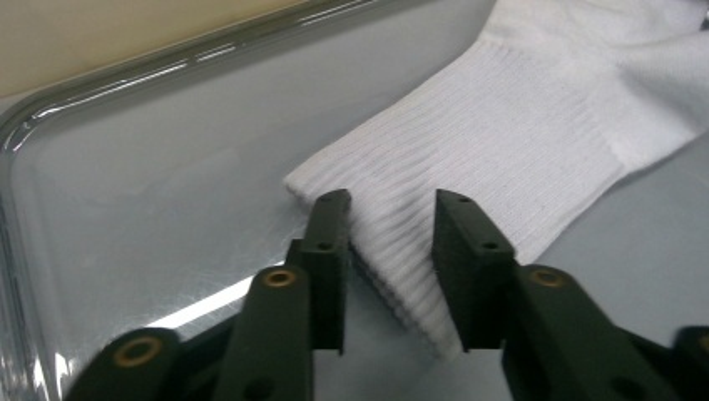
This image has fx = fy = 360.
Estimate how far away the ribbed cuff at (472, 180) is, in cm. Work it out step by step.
Actual size ≈ 6.6 cm
Opposite edges: (401, 101), (537, 252)
Apparent size = √((537 - 401)² + (252 - 101)²) = 203 px
Depth = focal length × actual size / apparent size = 360 × 6.6 / 203 = 11.7 cm
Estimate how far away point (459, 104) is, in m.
0.129
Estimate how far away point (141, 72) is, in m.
0.141
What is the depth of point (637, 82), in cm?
13.2
